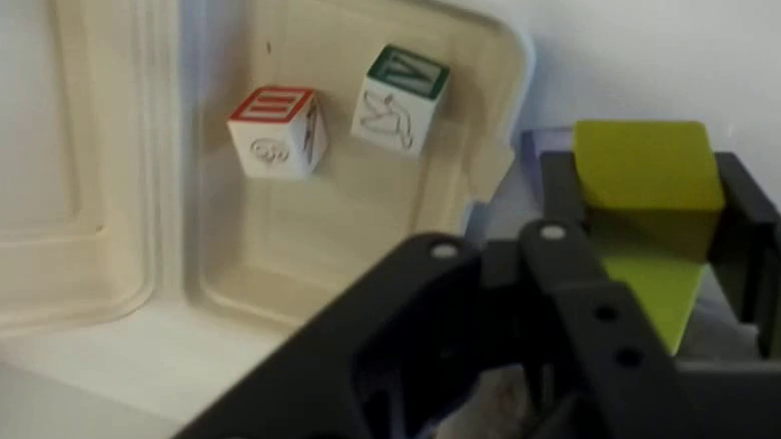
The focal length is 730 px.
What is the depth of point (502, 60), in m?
0.302
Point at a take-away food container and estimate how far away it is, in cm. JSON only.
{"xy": [71, 37], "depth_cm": 33.2}
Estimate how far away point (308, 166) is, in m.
0.329
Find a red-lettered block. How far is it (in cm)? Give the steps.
Position in the image: (276, 119)
Edges: (230, 132), (325, 132)
Span in pixels = 325 - 230 = 95 px
Physical span ~ 4.1 cm
Distance from the camera = focal length * physical span / span in pixels = 730 * 4.1 / 95 = 31.5 cm
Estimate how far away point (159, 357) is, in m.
0.480
